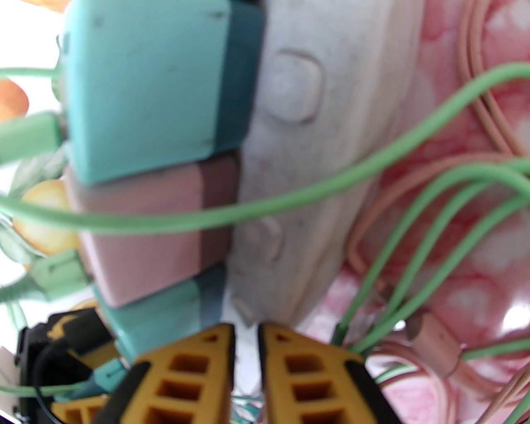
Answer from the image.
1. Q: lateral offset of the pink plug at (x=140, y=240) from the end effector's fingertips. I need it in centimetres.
2.8 cm left
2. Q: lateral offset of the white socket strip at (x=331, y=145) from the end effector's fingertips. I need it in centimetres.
1.4 cm right
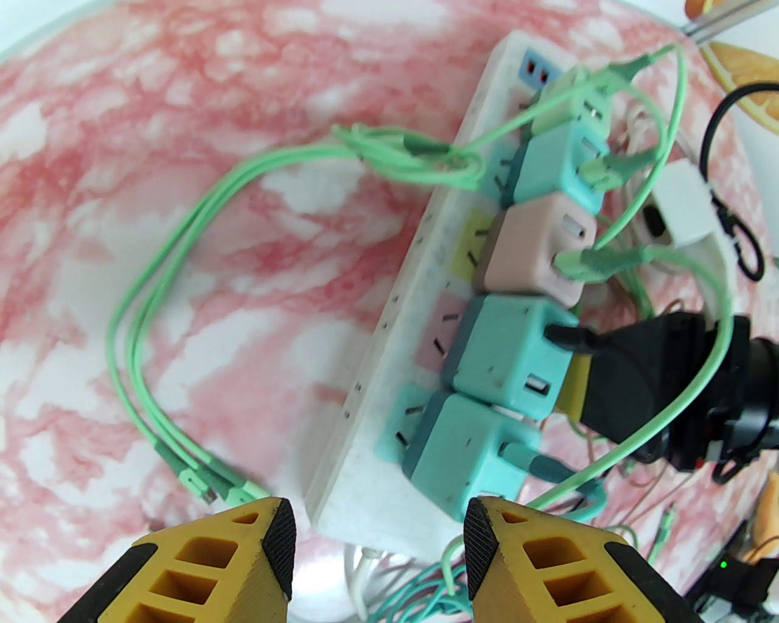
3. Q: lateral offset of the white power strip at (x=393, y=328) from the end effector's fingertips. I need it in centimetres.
1.5 cm right
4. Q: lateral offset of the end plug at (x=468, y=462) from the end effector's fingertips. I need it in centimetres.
3.7 cm right
